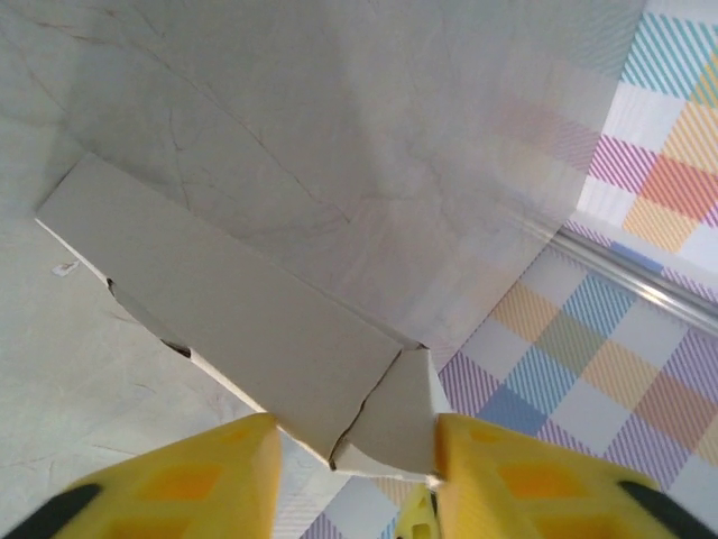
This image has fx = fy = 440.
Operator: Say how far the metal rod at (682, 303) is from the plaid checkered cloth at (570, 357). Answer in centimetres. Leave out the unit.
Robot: 20.1
